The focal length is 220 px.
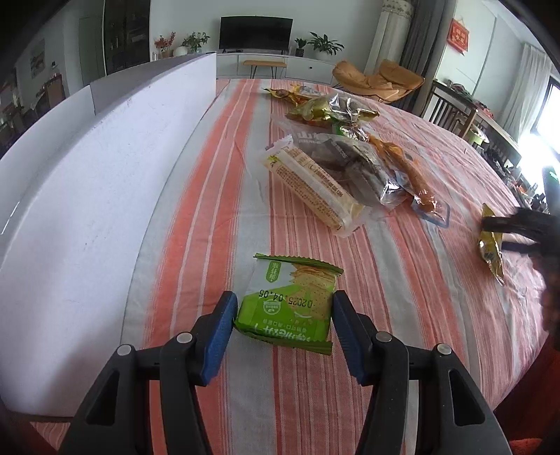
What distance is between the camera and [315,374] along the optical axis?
11.4 centimetres

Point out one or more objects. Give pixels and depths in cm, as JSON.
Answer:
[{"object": "striped cloth", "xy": [385, 315], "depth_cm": 14.2}, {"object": "green cracker packet", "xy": [288, 300], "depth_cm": 10.4}, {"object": "white box wall", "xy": [105, 209], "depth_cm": 9.4}]

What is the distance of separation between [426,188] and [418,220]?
0.147ft

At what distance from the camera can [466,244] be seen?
20.3cm

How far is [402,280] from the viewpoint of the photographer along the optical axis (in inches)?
6.36

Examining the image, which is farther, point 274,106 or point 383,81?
point 383,81

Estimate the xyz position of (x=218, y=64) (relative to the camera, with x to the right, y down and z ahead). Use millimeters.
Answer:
(-800, -2185, 1937)

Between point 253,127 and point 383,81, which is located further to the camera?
point 383,81

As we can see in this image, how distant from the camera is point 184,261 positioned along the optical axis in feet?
0.486

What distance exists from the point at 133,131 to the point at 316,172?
0.504 ft

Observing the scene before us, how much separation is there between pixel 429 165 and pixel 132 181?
1.405 feet

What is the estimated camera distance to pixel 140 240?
0.485ft

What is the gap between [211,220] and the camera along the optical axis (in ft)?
0.568

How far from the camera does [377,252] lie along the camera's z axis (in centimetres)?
17.6

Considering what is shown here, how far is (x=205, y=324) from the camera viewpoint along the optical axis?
0.278 feet

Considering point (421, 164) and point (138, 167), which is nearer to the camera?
point (138, 167)

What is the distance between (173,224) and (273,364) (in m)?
0.134

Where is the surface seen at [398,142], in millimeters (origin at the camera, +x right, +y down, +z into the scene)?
(221, -187, 340)
